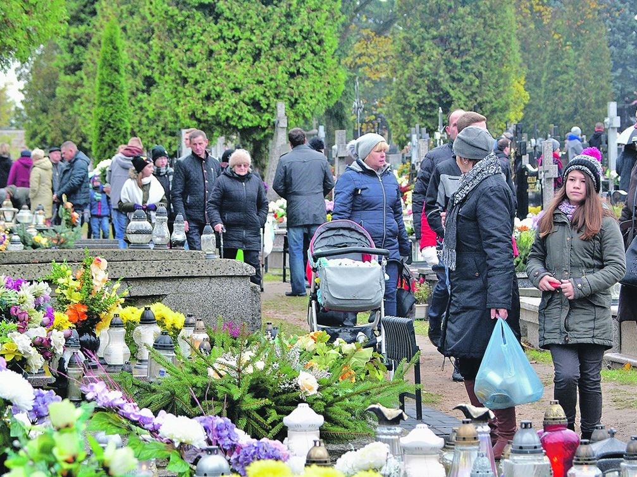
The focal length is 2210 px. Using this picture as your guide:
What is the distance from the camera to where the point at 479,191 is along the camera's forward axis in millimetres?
11933

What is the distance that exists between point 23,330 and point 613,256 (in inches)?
126

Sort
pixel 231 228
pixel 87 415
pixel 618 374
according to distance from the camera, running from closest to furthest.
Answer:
pixel 87 415 < pixel 618 374 < pixel 231 228

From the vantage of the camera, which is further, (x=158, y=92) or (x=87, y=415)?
(x=158, y=92)

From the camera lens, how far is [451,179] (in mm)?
15074

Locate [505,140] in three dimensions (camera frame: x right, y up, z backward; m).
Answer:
(2.20, 1.15, -26.00)

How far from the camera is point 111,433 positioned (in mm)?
8434

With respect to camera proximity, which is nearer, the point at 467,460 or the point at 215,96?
the point at 467,460

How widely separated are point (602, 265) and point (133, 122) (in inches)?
2357

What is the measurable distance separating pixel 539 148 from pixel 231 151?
27.2 m

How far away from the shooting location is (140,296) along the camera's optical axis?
15929 mm

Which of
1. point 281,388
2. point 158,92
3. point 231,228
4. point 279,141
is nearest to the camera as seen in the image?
point 281,388

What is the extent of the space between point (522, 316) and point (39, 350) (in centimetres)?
944

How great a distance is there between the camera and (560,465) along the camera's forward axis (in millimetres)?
8222

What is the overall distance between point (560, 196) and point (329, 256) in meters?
4.19

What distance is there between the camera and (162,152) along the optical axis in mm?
27260

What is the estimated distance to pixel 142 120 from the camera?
7116 centimetres

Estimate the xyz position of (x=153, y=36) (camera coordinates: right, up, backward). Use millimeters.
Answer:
(-4464, 5456, -59899)

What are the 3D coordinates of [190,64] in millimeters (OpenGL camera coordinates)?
(-3318, 4517, -57518)

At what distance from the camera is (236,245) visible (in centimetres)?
2290

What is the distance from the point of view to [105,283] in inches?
535

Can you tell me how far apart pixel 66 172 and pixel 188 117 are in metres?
21.9

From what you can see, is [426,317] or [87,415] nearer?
[87,415]
